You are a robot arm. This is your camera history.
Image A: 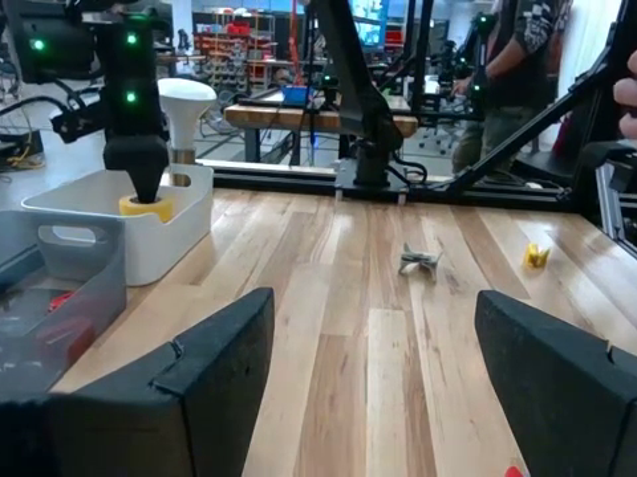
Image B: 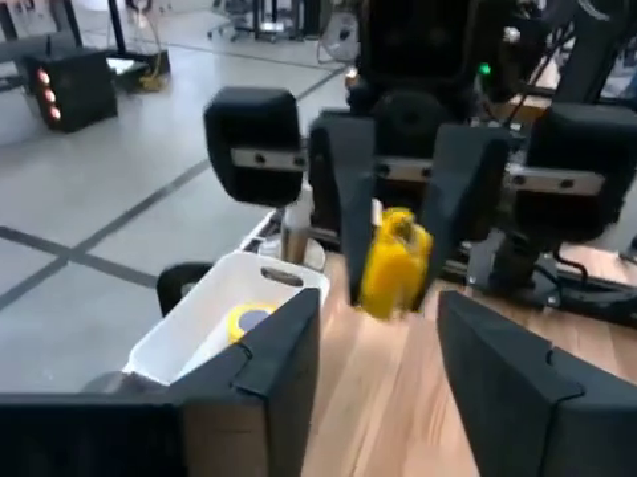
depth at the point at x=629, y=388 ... 59 millimeters
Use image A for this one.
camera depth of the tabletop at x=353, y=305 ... 435 millimeters
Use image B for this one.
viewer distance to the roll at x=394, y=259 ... 130 millimeters
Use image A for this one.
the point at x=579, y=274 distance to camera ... 507 millimeters
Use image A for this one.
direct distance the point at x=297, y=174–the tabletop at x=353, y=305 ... 425 millimeters
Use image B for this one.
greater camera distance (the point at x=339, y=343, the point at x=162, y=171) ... The point at x=162, y=171
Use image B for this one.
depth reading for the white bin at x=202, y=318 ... 500 millimeters
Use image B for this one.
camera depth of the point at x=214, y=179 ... 2843 millimeters
